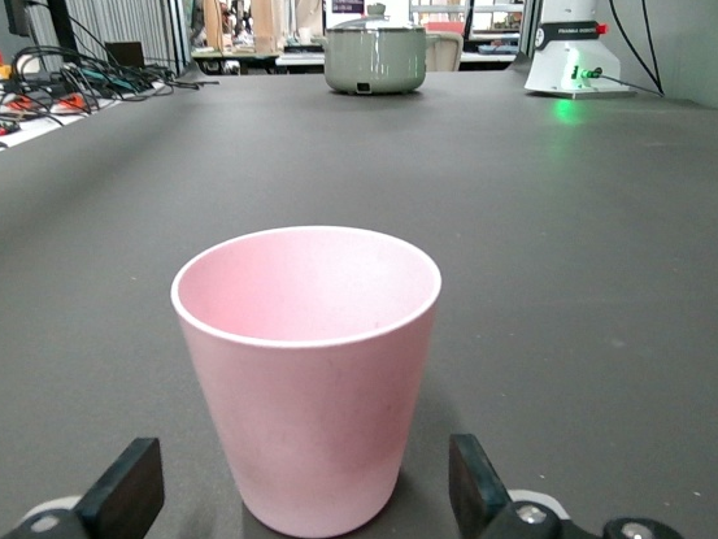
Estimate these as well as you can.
Is it pixel (716, 350) or pixel (494, 109) that's closer to the camera?
[A] pixel (494, 109)
[B] pixel (716, 350)
B
Please determine how far apart pixel (236, 190) and pixel (253, 376) are.
[A] 0.405 m
[B] 0.700 m
A
What's the depth to pixel (236, 190)?
[A] 0.499 m
[B] 0.291 m
A
Based on this photo, what's the distance between pixel (133, 104) and pixel (716, 350)?
[A] 1.158 m
[B] 3.790 m
[C] 0.640 m
[D] 2.095 m
A
dist pixel (494, 109) to pixel (690, 321)?
[A] 3.500 m
[B] 1.273 m
[C] 2.111 m
[D] 0.768 m
D
What depth would a depth sensor at the camera report for pixel (690, 321)?
[A] 0.190 m
[B] 0.277 m
B
